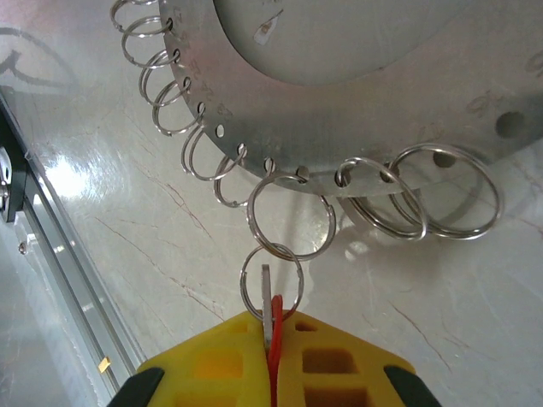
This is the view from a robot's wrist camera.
### Of the two, the surface at (149, 18) and the surface at (351, 179), which is closest to the camera?
A: the surface at (351, 179)
B: the surface at (149, 18)
A

### Of the two, the surface at (316, 68) and the surface at (180, 363), which is closest to the camera?
A: the surface at (180, 363)
B: the surface at (316, 68)
A

### Of the two, the surface at (17, 304) and the surface at (123, 45), which is closest to the camera?
A: the surface at (123, 45)
B: the surface at (17, 304)
A

### Need depth of the surface at (21, 324) from the camera.
A: 648 mm
B: 326 mm
B

